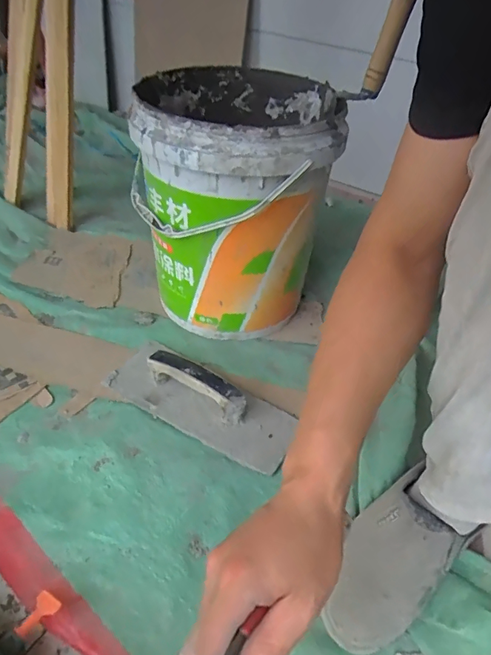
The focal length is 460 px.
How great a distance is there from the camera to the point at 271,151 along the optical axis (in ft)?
1.949

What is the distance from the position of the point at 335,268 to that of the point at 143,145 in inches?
20.27

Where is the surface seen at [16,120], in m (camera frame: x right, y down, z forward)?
(-0.638, -0.574, 1.279)

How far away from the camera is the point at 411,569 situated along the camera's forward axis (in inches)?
19.18

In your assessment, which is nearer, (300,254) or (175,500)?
(175,500)

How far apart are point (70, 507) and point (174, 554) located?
0.473ft

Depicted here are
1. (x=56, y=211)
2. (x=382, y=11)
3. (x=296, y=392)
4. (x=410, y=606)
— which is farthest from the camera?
(x=382, y=11)

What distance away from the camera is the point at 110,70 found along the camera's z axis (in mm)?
2418

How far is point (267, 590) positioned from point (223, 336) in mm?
538

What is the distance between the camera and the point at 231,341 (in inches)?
32.18

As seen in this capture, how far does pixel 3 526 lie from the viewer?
0.541 m

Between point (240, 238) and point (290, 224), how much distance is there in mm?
82

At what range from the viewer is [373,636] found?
46.7 cm

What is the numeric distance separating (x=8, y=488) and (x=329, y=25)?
1.697 meters

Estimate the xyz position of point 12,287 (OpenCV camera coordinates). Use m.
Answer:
(-0.440, -0.076, 0.867)

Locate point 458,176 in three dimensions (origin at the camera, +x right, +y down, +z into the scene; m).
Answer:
(0.169, -0.120, 0.365)

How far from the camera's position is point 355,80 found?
1736 mm

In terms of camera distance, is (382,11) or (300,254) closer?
(300,254)

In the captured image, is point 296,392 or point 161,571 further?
point 296,392

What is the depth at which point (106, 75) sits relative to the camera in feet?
7.704

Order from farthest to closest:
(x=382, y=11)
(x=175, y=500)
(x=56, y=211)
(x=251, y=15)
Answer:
(x=382, y=11)
(x=251, y=15)
(x=56, y=211)
(x=175, y=500)

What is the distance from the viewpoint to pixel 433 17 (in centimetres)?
32.8

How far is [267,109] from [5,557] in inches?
31.99
